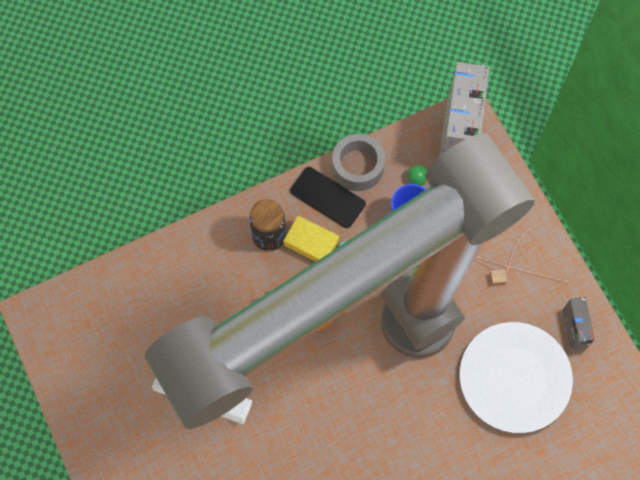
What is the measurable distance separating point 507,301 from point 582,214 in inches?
30.08

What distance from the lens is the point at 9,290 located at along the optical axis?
2.98m

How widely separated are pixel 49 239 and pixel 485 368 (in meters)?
1.35

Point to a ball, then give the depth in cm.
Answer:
(417, 175), 229.1 cm

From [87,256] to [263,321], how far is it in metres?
1.52

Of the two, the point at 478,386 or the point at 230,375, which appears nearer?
the point at 230,375

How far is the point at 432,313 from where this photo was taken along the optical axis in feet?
6.67

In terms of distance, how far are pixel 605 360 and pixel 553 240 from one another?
0.26m

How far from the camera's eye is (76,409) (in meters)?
2.17

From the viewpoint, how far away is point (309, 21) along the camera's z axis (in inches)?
128.13

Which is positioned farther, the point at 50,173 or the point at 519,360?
the point at 50,173

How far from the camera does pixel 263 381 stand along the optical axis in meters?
2.19

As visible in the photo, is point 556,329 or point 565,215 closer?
point 556,329

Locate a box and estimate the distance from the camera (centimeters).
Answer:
(578, 324), 215.5 centimeters

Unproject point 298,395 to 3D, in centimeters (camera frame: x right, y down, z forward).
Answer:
(-4.1, 29.6, 218.2)

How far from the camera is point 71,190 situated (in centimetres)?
308.0

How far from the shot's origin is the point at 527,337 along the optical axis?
220.8 centimetres

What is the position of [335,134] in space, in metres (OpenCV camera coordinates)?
(0.042, -0.289, 3.136)

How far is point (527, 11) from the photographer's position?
3.27m
